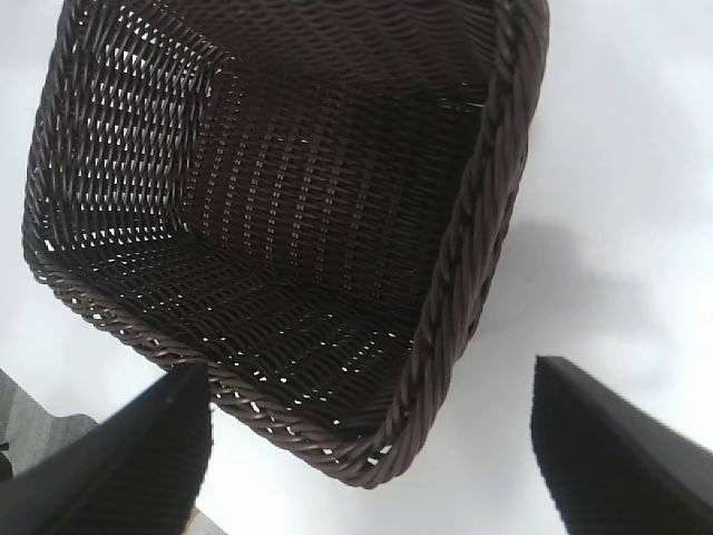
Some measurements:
> How far does the spot at pixel 371,315 lie from the point of view of this shot? Answer in cm. Number only.
29.6
> Check which of the spot at pixel 606,169 and the spot at pixel 22,338 is farther from the camera.
spot at pixel 22,338
> Estimate the camera's range to the spot at pixel 242,136. Answer in cm. Number only.
34.8
> How long would a straight line from the spot at pixel 606,169 to the spot at pixel 371,315 be? Answer in cm. Number only.
12.9
> What's the camera-distance offset of the spot at pixel 695,147 beyond the spot at pixel 460,265? Answer in cm. Number only.
6.4
> Estimate the camera's range to the spot at pixel 574,241. Answer in cm. Number only.
25.1
> Distance, the spot at pixel 460,265 to the spot at pixel 695,147? Answer in cm. Number only.
13.0
